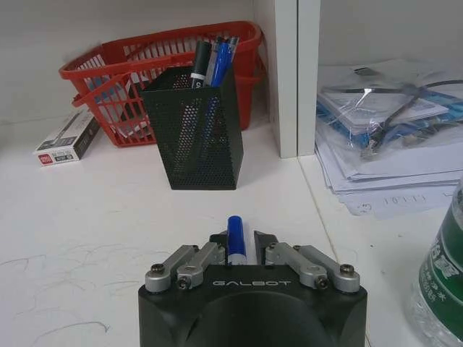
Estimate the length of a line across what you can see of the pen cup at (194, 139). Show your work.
Real size: about 13.0 cm
Edge pixels: (186, 67), (200, 189)
Size in the image = sqrt((200 - 186)^2 + (189 - 67)^2) = 123 px
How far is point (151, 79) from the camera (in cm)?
32.5
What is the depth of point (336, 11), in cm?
44.7
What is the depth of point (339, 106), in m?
0.31
